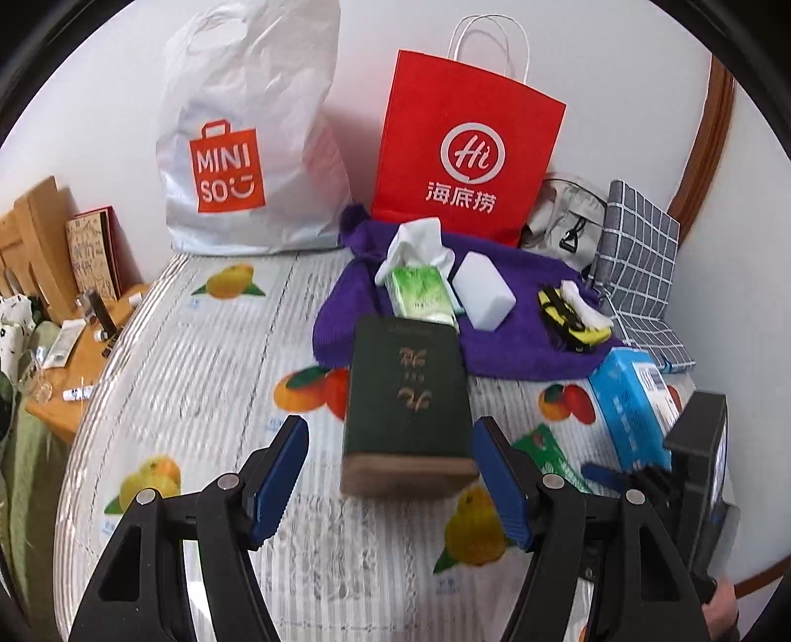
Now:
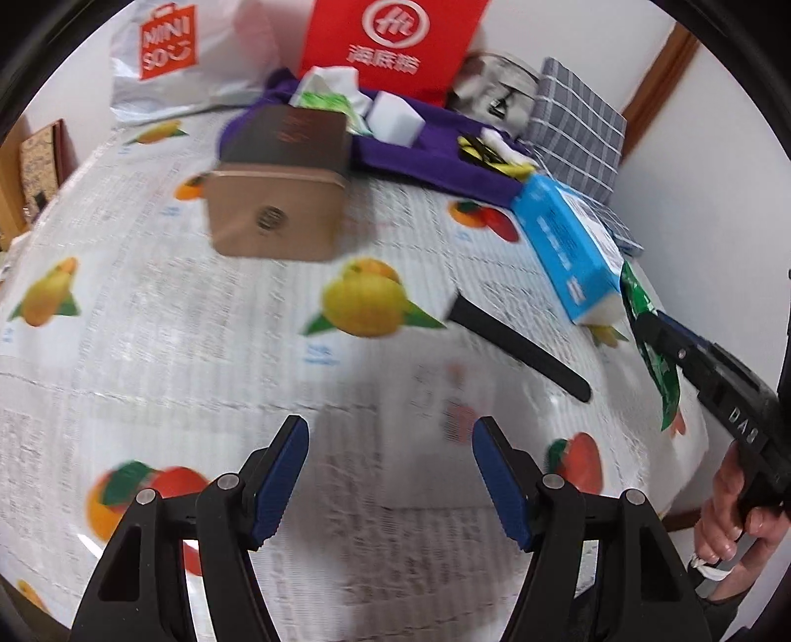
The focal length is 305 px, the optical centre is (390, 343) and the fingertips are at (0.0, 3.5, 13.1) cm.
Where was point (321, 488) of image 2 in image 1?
out of view
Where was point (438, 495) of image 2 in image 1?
out of view
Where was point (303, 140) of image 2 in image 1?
[429, 402]
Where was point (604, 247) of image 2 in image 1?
[666, 420]
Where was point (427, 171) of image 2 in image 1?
[523, 370]
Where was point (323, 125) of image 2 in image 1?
[437, 358]
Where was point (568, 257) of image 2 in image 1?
[636, 440]
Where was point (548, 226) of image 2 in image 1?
[622, 407]
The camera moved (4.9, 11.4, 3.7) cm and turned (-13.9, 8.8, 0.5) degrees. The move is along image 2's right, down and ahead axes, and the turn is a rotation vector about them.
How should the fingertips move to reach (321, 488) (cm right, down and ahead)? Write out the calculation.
Match in image 1: out of view, so can't triangulate
Depth ≈ 12.5 cm
Right of the camera ≈ -3.1 cm
Down from the camera ≈ 6.6 cm
From the fingertips = (right, down, depth) - fingertips = (-3.1, 6.6, 12.5) - (0.0, 3.5, 13.1) = (-3.1, 3.1, -0.6) cm
Would closing now pinch that exact spot? no
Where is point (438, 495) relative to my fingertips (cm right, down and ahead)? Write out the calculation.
Match in image 1: out of view, so can't triangulate
Depth ≈ 13.9 cm
Right of the camera ≈ 2.4 cm
Down from the camera ≈ 7.7 cm
From the fingertips = (right, down, depth) - fingertips = (2.4, 7.7, 13.9) - (0.0, 3.5, 13.1) = (2.4, 4.2, 0.8) cm
Would closing now pinch that exact spot? no
